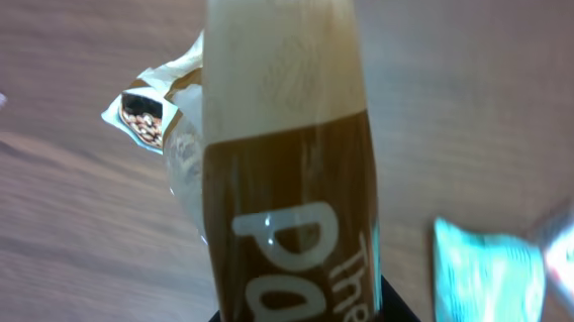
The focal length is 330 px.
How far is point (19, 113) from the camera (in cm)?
22.2
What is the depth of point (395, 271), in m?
0.243
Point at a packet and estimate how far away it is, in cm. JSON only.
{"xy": [490, 276], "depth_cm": 21.5}
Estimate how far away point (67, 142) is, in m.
0.225
